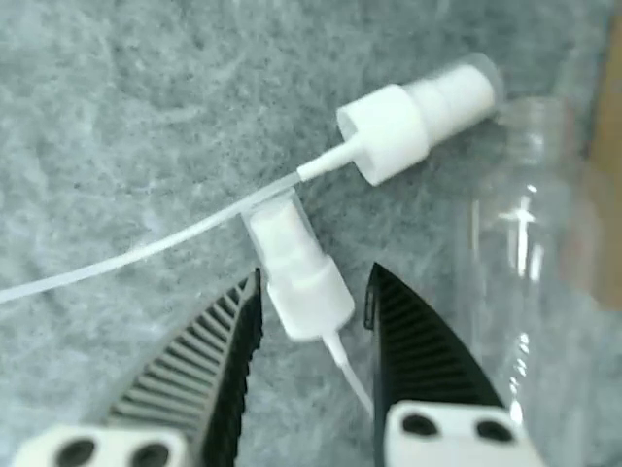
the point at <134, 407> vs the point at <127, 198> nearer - the point at <134, 407>
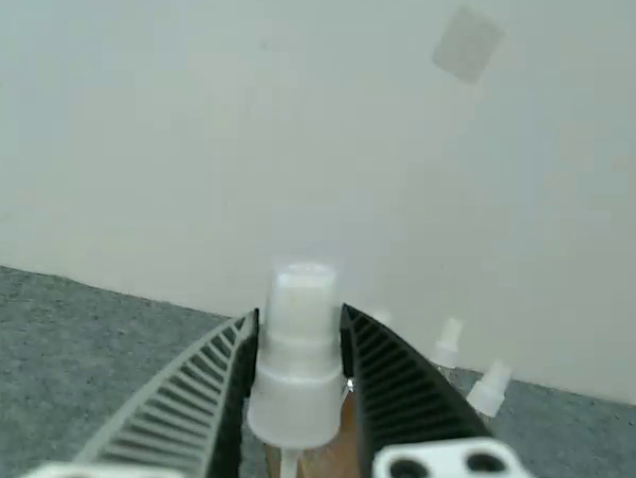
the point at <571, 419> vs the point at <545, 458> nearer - the point at <545, 458>
